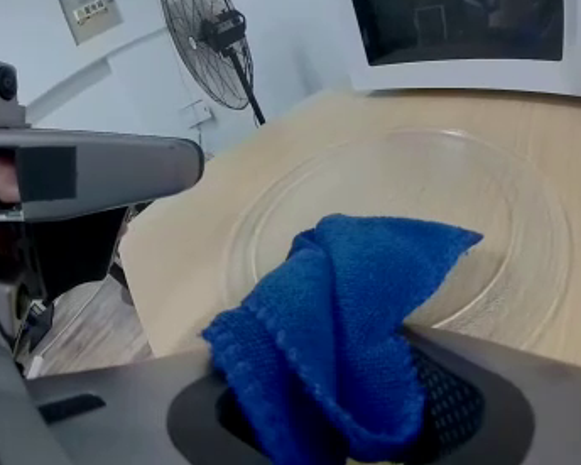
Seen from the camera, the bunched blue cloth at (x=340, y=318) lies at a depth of nine centimetres.
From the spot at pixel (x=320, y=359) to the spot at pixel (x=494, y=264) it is eleven centimetres.
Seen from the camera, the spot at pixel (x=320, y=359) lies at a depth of eight centimetres.
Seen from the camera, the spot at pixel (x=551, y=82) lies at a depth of sixteen centimetres.
